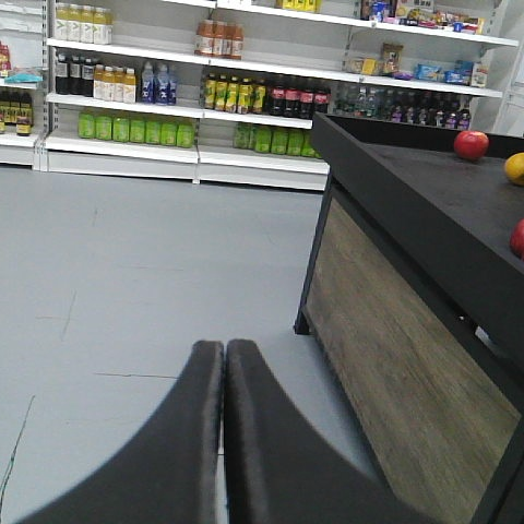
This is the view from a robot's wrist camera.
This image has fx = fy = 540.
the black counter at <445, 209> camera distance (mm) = 937
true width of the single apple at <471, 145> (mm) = 98
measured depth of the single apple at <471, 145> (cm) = 161.3
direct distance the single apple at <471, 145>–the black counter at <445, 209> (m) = 0.796
